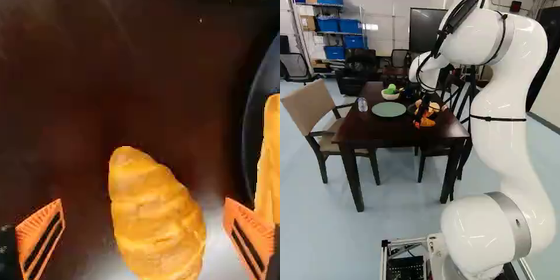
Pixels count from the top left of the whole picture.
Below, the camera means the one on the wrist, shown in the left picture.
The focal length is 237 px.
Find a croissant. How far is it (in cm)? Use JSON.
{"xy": [157, 228], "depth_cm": 15.8}
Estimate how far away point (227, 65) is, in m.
0.185
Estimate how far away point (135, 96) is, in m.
0.181
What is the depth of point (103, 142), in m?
0.185
